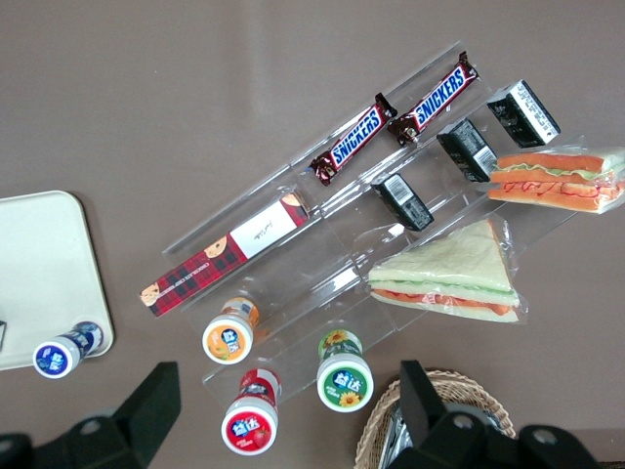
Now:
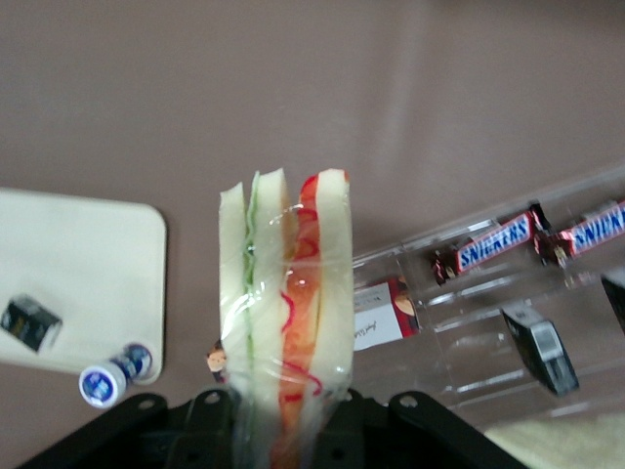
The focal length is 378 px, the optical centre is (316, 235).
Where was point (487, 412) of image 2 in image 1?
hidden
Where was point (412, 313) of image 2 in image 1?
[298, 204]
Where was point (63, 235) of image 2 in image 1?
out of view
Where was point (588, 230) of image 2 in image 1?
[424, 106]
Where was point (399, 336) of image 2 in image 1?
[294, 227]
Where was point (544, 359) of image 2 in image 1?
[401, 204]
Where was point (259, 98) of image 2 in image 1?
[133, 68]
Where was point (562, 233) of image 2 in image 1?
[407, 113]
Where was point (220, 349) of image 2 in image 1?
[151, 285]
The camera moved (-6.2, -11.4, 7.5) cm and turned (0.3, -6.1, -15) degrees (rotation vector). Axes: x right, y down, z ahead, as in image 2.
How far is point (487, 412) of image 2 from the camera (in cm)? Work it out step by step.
Same point in image 1: hidden, so can't triangulate
Estimated depth ≈ 49.4 cm
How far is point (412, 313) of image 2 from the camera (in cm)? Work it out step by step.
Same point in image 1: (298, 204)
Lens distortion: small
Corrected for the turn = (298, 204) rotated by (-0.3, 6.1, 15) degrees = (346, 208)
Shift in y = 208 − 313 = -105 px
Pixels from centre = 208 − 235 = -27 px
Depth = (focal length × move down − pixels from centre × move ahead) / shift = (378 × (-11.4) − (-27) × 7.5) / (-105) = (-4309.2 − (-202.5)) / (-105) = -4106.7 / (-105) = 39.1 cm
